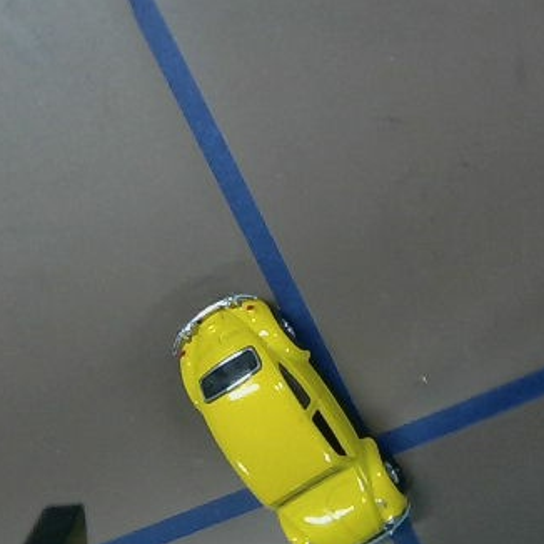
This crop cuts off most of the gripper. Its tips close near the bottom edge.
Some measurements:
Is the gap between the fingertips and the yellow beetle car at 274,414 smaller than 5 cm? no
